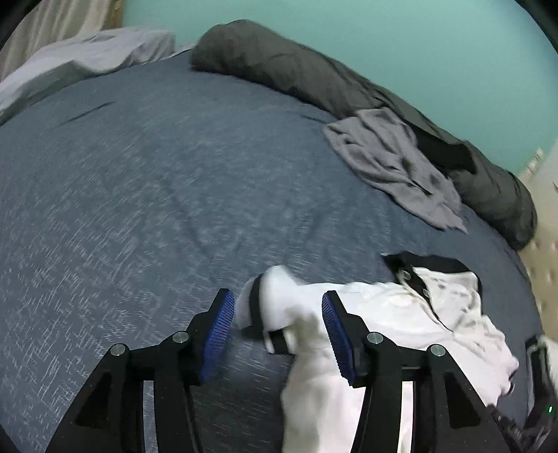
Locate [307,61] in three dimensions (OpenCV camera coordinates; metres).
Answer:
(0.099, -0.574, 0.615)

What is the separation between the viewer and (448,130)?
77.2 cm

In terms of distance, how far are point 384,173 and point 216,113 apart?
0.382 m

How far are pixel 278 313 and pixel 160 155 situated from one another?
0.273 m

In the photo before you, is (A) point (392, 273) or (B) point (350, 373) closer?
(B) point (350, 373)

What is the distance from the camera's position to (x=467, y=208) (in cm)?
66.3

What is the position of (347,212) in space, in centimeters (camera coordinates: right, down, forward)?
(10.7, -2.2, 33.7)

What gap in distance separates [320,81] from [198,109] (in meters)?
0.433

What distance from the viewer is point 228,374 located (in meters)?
0.146

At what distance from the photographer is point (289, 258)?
0.786 feet

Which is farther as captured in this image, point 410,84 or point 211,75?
point 410,84

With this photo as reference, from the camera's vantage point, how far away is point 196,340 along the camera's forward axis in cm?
7.4

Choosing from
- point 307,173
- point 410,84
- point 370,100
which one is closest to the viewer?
point 307,173

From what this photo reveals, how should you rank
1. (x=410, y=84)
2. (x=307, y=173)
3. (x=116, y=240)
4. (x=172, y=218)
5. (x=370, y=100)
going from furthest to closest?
(x=410, y=84)
(x=370, y=100)
(x=307, y=173)
(x=172, y=218)
(x=116, y=240)

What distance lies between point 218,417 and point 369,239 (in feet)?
0.970

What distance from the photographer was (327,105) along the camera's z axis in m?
0.644

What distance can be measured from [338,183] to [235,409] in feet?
1.209

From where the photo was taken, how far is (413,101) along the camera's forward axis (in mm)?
767

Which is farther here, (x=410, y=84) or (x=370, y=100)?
(x=410, y=84)

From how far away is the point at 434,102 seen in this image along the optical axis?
28.60 inches

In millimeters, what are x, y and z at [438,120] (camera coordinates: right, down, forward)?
(754, -510, 768)

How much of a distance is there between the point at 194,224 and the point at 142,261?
69 millimetres

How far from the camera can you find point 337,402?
0.112 metres
